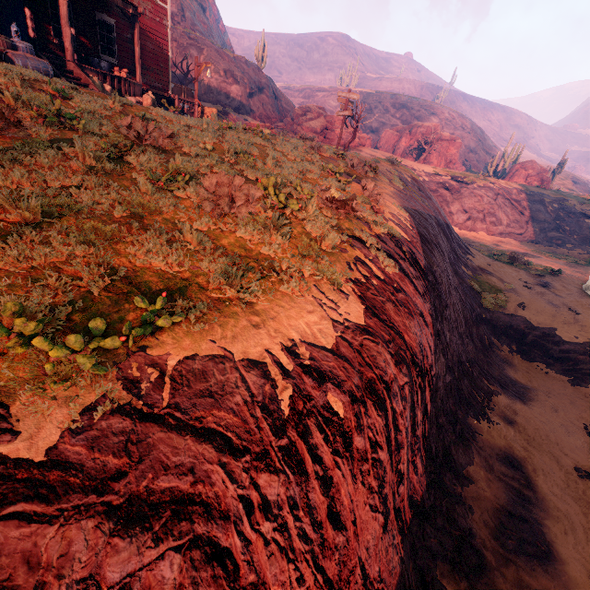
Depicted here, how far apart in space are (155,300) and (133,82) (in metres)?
15.3

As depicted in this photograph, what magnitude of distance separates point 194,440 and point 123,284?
6.97 ft

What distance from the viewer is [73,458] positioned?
2346 millimetres

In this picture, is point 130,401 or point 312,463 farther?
point 312,463

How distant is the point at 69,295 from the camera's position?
127 inches

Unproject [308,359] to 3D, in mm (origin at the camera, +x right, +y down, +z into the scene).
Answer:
(175, 851, 3861)

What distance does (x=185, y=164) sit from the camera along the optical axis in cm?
723

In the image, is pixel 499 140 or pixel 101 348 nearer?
pixel 101 348

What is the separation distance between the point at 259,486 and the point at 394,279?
17.6 feet

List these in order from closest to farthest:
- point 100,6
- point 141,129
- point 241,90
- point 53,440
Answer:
1. point 53,440
2. point 141,129
3. point 100,6
4. point 241,90

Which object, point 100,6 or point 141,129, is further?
point 100,6

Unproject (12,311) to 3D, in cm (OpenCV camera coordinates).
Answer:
(-243, 14, 253)

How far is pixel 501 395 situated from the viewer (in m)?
10.7

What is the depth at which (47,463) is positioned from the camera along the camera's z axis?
7.46 feet

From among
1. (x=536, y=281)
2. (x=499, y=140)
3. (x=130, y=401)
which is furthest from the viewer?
(x=499, y=140)

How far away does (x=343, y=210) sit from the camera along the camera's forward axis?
7.47 metres

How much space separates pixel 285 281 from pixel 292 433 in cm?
250

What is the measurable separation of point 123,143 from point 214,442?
7.17 m

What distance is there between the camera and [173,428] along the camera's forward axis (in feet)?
9.03

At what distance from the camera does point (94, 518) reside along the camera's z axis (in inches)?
88.0

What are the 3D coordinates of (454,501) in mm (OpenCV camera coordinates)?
(3670, 4728, 6770)

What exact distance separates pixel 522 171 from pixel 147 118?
46.8 metres

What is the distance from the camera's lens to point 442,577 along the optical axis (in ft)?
17.9
